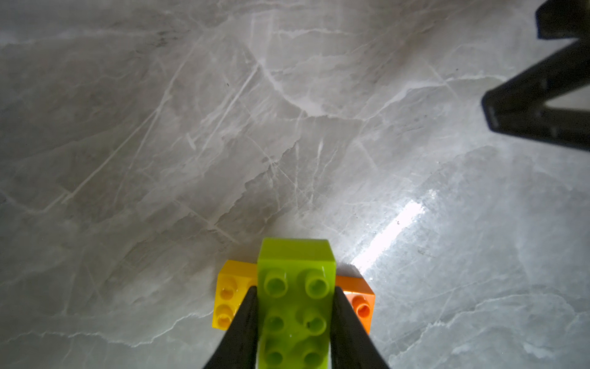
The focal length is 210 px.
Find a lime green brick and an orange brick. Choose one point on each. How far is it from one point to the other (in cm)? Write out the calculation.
Lime green brick: at (296, 263), depth ~ 8.3 cm
Orange brick: at (359, 294), depth ~ 12.6 cm
Offset across the image ~ 5.2 cm
Depth offset = 12.6 - 8.3 = 4.3 cm
Distance = sqrt(offset across the image**2 + depth offset**2) = sqrt(5.2**2 + 4.3**2) = 6.7 cm
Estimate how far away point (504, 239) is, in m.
0.15
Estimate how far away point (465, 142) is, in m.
0.14
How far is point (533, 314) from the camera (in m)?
0.15
